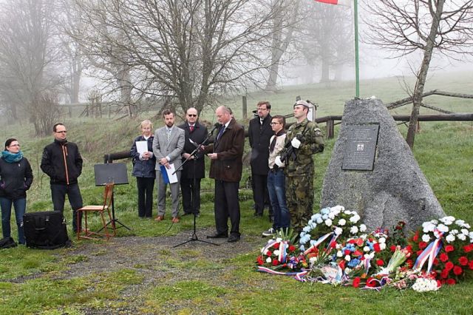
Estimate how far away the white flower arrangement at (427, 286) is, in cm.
491.4
